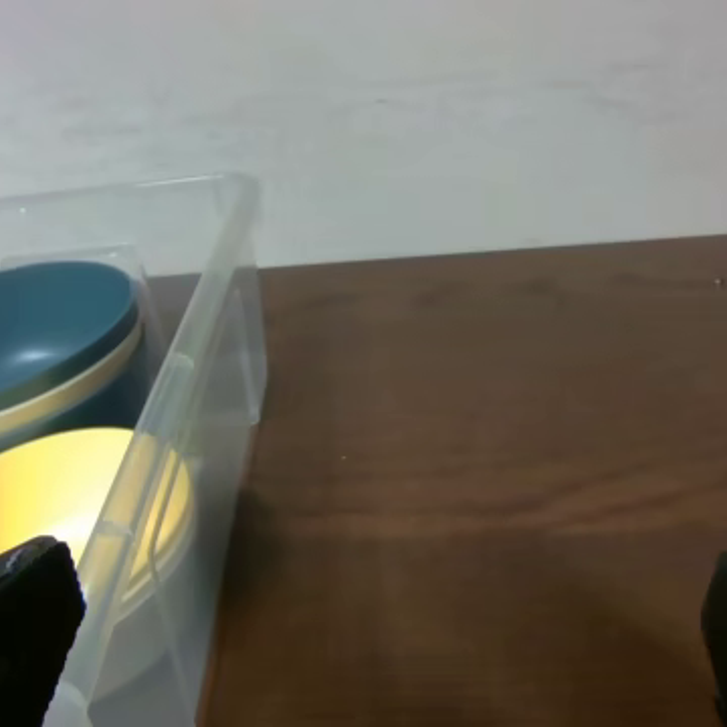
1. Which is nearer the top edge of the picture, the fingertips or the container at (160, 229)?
The container at (160, 229).
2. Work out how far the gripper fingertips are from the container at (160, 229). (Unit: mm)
About 374 millimetres.
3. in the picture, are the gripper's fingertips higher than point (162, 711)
Yes.
